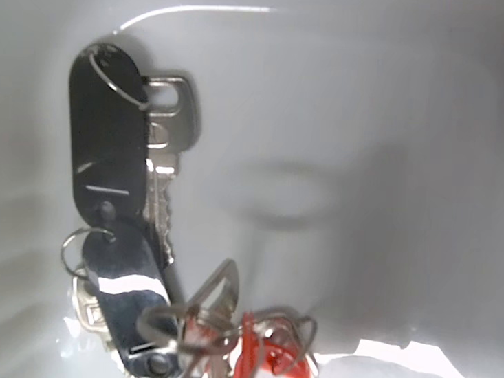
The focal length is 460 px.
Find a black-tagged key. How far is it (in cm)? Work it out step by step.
Pixel: (106, 96)
Opposite edges: (71, 135), (148, 135)
Size in pixels = 148 - 71 = 77 px
Physical size ~ 2.1 cm
Distance from the camera = focal length * physical size / size in pixels = 460 * 2.1 / 77 = 12.5 cm
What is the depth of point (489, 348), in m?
0.121
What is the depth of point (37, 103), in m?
0.119
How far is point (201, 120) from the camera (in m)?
0.122
